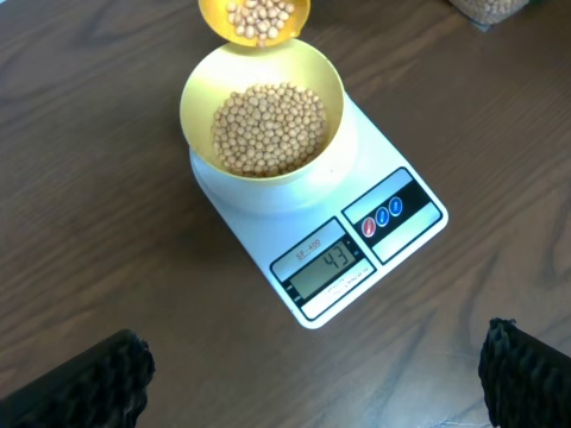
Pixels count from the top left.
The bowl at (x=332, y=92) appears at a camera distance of 11.4 inches.
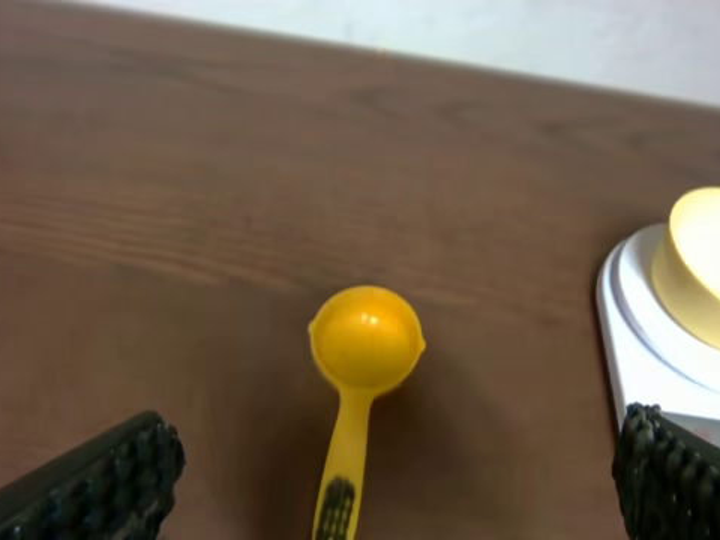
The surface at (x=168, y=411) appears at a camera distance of 11.1 inches.
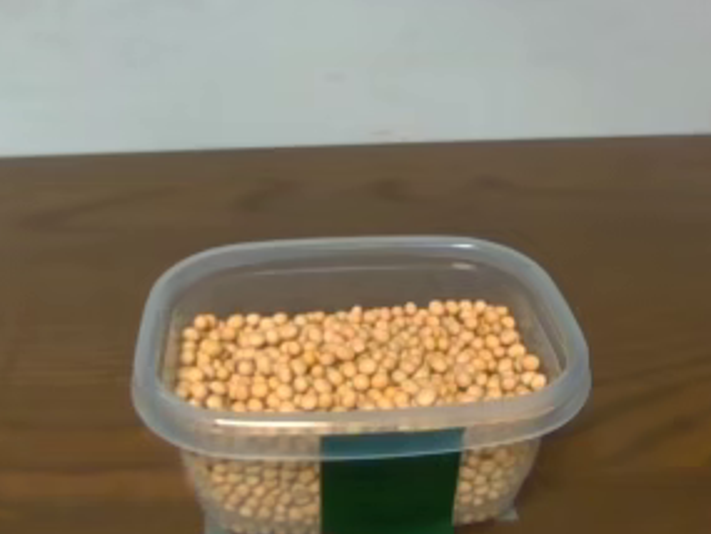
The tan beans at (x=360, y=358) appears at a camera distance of 11.9 inches.
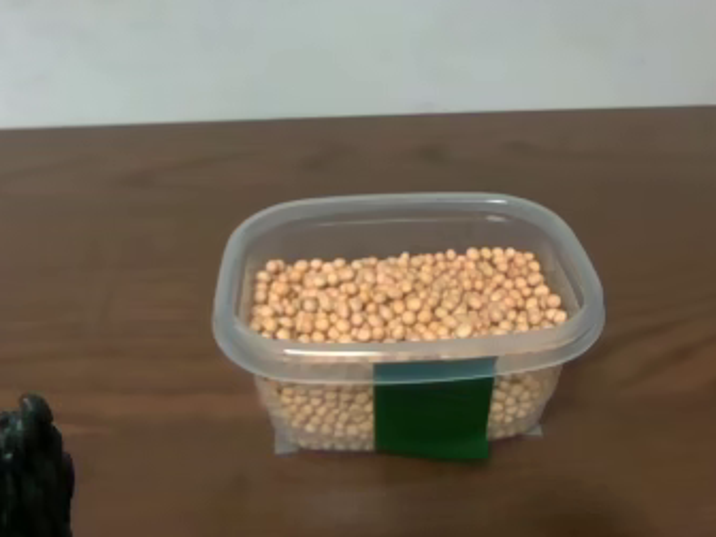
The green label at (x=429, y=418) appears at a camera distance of 11.2 inches.
